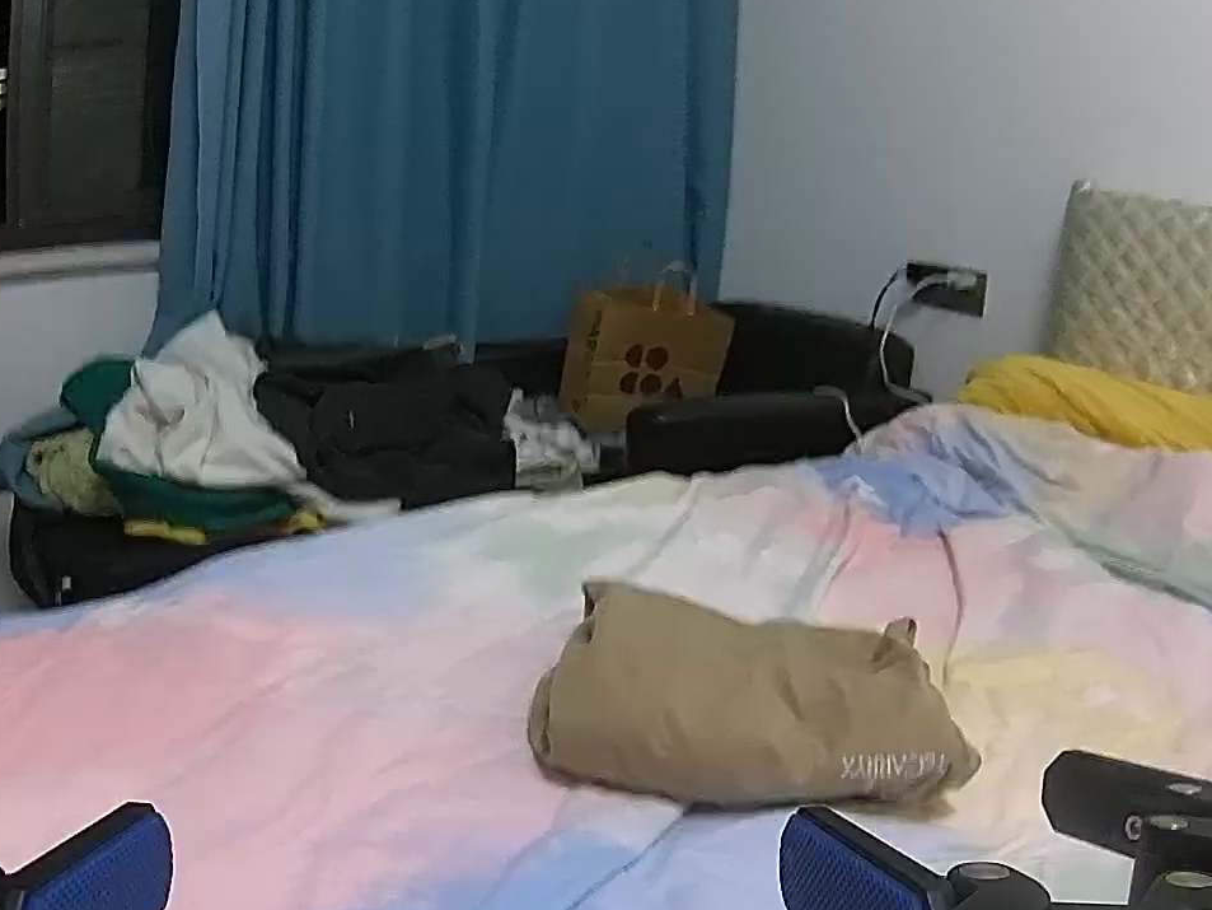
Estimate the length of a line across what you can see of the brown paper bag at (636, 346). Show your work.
Physical size ~ 35.9 cm
Edges: (562, 376), (720, 314)
Size in pixels = sqrt((720 - 562)**2 + (376 - 314)**2) = 170 px
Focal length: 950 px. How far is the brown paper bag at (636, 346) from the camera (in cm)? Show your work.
Depth = focal length * physical size / size in pixels = 950 * 35.9 / 170 = 200.6 cm
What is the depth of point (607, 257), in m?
2.044
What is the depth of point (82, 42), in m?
1.540
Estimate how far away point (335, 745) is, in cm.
54.9
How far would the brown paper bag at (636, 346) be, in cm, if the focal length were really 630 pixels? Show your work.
Depth = focal length * physical size / size in pixels = 630 * 35.9 / 170 = 133.0 cm
